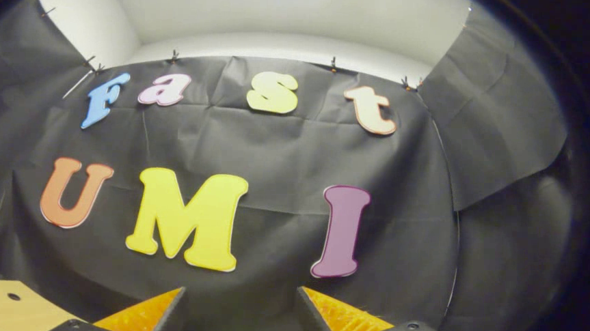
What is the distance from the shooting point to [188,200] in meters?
0.549

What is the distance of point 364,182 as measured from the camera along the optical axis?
650mm

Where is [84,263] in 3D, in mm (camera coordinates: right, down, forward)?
(-619, 321, 354)

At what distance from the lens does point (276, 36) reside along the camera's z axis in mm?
1567

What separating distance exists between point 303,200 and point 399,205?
324 mm

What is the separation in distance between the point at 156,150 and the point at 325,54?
1.420 meters

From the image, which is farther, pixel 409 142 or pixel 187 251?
pixel 409 142

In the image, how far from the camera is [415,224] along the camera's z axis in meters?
0.613

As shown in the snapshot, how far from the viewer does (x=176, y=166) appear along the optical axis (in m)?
0.594

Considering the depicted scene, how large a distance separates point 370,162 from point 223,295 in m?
0.627

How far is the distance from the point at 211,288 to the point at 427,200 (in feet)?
2.453

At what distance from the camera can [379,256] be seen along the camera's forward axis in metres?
0.560

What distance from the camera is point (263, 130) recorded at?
2.343 ft

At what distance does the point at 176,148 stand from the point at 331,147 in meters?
0.503

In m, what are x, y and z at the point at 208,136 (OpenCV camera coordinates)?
(-0.277, -0.115, 0.668)

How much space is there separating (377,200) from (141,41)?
8.086 ft

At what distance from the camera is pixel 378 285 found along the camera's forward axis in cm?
52.1

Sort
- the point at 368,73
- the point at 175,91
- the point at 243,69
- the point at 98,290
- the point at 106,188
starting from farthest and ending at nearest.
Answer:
the point at 368,73
the point at 243,69
the point at 175,91
the point at 106,188
the point at 98,290

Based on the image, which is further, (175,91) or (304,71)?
(304,71)

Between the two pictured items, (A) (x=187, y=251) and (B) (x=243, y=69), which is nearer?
(A) (x=187, y=251)

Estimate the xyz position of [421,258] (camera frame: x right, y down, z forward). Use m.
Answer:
(0.430, 0.305, 0.556)

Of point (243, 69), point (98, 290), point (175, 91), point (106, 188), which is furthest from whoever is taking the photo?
point (243, 69)

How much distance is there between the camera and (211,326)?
40.3 centimetres
